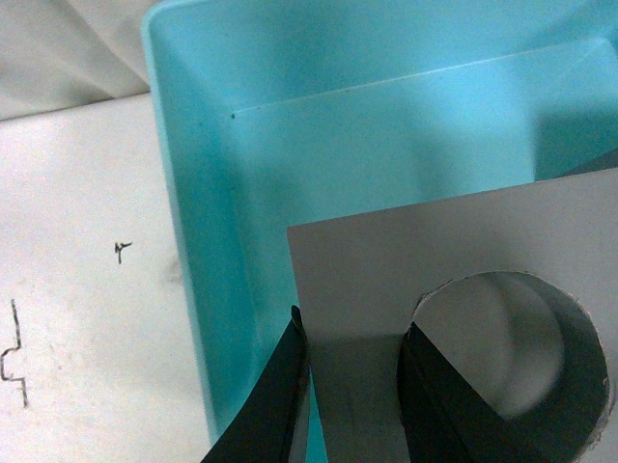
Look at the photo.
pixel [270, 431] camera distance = 63 mm
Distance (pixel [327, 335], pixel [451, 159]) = 219 mm
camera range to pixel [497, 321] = 103 mm
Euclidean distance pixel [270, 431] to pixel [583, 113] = 324 mm
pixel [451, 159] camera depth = 272 mm
